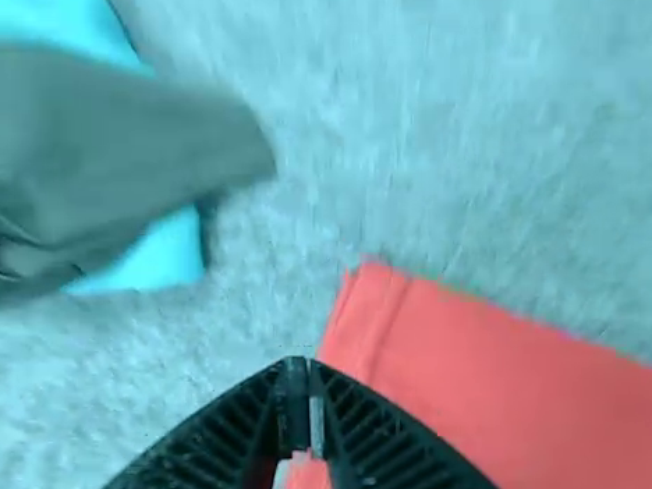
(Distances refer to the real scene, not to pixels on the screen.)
pixel (190, 450) to pixel (112, 75) dist: 6 inches.
farther object (pixel (112, 75) | pixel (121, 484)): Pixel (112, 75).
camera range to pixel (400, 20): 9 inches.
distance from camera to pixel (18, 459): 9 inches.
measured depth of pixel (255, 187): 9 inches.
pixel (190, 450) camera range: 4 inches.
pixel (541, 177) depth (from camera): 9 inches.
